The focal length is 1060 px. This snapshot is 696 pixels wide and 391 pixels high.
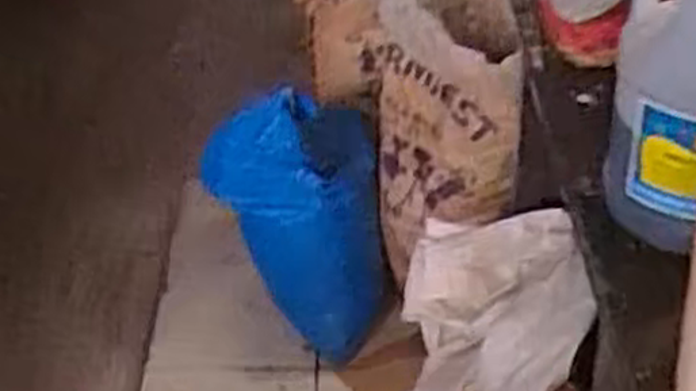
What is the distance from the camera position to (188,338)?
6.388 feet

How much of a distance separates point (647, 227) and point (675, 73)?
13.2 centimetres

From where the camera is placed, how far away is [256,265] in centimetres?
194.4

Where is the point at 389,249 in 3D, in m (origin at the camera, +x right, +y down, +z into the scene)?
(0.070, 0.093, 1.813)

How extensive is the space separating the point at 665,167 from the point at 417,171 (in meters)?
0.87

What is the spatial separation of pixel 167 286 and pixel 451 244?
0.85m

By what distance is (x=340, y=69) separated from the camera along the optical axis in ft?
6.65

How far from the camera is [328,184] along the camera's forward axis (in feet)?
5.66

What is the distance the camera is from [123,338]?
1908 millimetres

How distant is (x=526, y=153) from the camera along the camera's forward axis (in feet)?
4.71

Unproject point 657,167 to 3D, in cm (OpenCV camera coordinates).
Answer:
(24.2, -2.2, 83.7)

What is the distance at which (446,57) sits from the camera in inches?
63.17

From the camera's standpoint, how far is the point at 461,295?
141.2cm

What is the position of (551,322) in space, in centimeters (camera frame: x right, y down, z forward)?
(24.0, 15.0, 125.2)

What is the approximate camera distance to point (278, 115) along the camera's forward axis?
1.71 m

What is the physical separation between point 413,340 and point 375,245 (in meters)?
0.18
